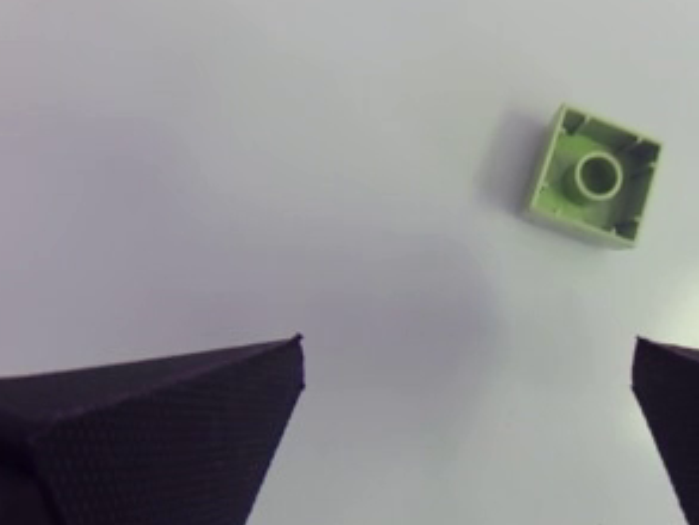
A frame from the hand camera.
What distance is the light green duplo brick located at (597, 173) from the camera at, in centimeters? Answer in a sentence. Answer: Relative to the camera, the light green duplo brick located at (597, 173) sits at a depth of 13.7 cm.
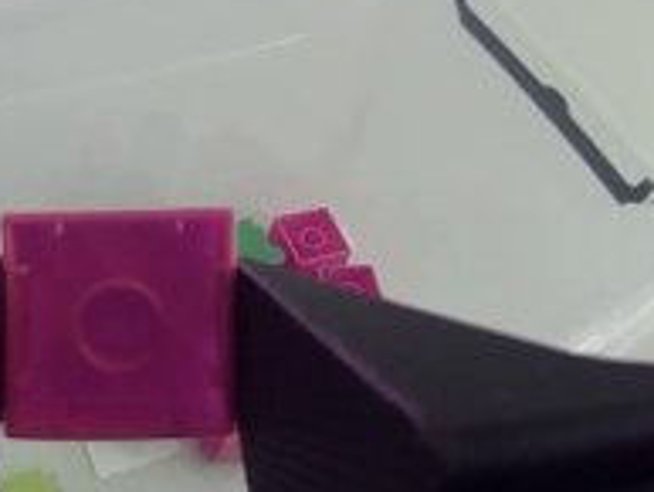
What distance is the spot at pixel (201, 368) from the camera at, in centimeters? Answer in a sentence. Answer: Relative to the camera, the spot at pixel (201, 368) sits at a depth of 9.9 cm.
